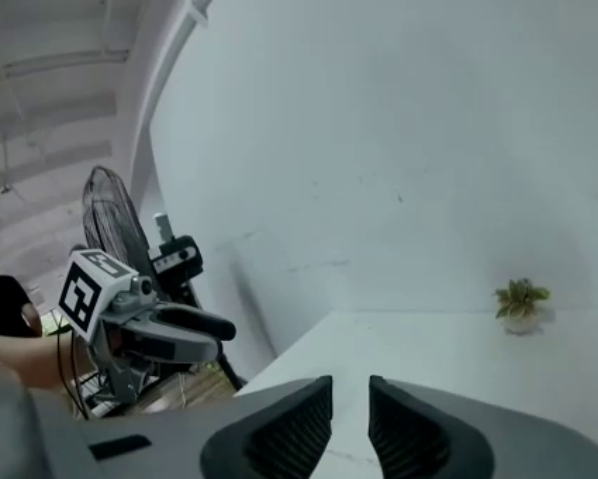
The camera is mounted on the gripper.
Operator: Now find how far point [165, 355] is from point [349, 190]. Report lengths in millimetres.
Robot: 430 mm
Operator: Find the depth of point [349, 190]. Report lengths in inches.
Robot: 18.2 in
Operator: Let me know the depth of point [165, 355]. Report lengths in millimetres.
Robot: 180 mm
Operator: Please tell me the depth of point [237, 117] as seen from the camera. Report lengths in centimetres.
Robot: 69.3 cm
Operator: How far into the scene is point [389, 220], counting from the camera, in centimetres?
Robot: 41.1 cm
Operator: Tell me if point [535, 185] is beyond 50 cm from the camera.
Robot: no
